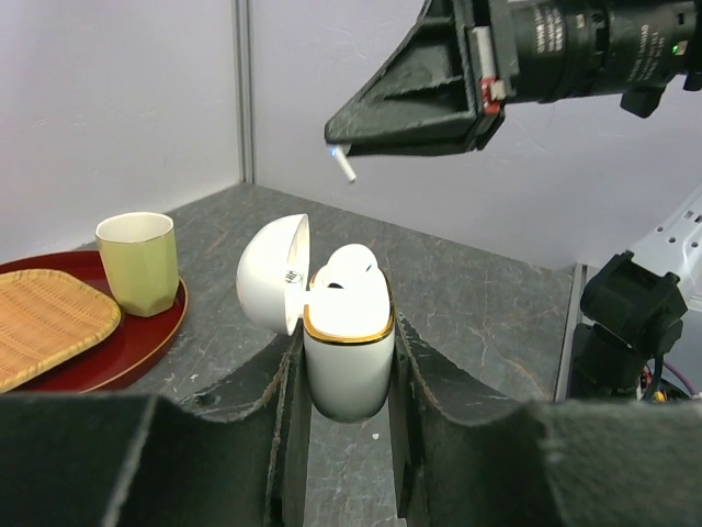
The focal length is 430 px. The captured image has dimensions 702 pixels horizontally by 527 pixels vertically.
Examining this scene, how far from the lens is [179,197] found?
86.5cm

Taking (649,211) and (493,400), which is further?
(649,211)

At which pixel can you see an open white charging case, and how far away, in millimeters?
[349, 362], 100 millimeters

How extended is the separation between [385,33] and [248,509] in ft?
2.64

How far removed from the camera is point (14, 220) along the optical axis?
24.05 inches

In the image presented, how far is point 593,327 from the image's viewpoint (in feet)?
1.58

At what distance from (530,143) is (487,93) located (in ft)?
1.78

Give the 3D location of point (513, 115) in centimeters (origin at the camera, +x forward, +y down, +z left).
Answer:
(70.4, -24.6, -25.8)

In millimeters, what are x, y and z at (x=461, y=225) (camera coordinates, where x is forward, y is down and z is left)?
(823, -76, -199)

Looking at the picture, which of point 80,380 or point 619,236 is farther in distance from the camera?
point 619,236

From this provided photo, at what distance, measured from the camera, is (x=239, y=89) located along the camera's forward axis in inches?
35.92

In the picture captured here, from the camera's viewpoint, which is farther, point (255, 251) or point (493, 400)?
point (255, 251)

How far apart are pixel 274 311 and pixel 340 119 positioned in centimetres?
16.5

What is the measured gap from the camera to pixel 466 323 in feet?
1.92

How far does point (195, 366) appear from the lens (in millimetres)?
473

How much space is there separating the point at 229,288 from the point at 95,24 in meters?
0.44

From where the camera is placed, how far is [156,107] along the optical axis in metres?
0.76

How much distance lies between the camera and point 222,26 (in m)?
0.83
